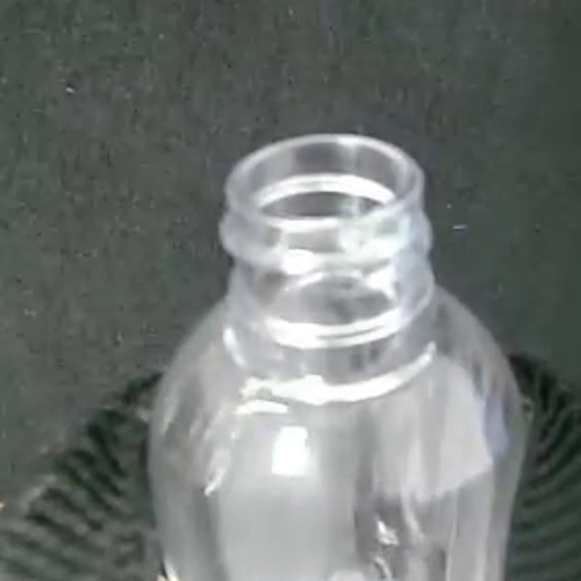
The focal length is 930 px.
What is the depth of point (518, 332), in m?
0.231
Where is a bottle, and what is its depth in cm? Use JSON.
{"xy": [338, 439], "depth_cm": 10.6}
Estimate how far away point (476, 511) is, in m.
0.110
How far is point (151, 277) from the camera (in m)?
0.222
